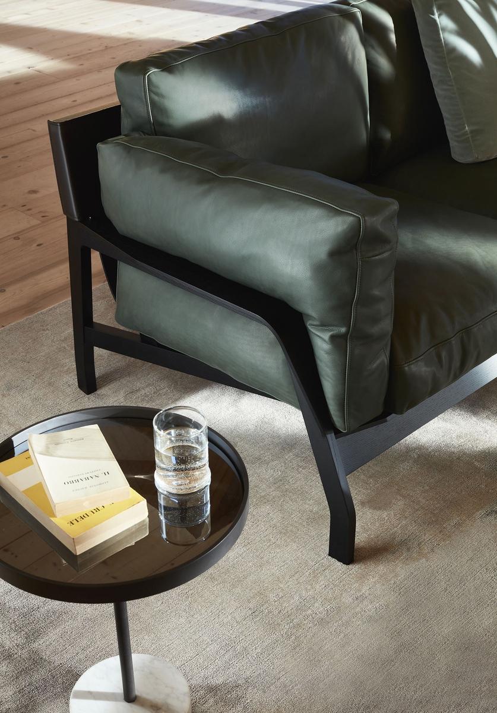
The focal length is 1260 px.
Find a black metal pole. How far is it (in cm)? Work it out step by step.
Location: (124, 651)
Endpoints: (120, 602), (130, 702)
Apparent size = sqrt((130 - 120)^2 + (702 - 602)^2) = 100 px
True size ≈ 16.0 cm
Depth = focal length * true size / apparent size = 1260 * 16.0 / 100 = 201.6 cm
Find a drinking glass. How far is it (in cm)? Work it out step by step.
Location: (181, 450)
Endpoints: (179, 406), (183, 493)
Apparent size = sqrt((183 - 179)^2 + (493 - 406)^2) = 87 px
True size ≈ 13.3 cm
Depth = focal length * true size / apparent size = 1260 * 13.3 / 87 = 192.6 cm
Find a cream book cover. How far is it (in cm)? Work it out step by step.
Location: (78, 469)
Endpoints: (31, 434), (122, 499)
Apparent size = sqrt((122 - 31)^2 + (499 - 434)^2) = 112 px
True size ≈ 16.9 cm
Depth = focal length * true size / apparent size = 1260 * 16.9 / 112 = 190.1 cm
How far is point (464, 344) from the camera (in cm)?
241.0
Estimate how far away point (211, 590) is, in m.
2.328
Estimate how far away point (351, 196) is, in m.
2.145
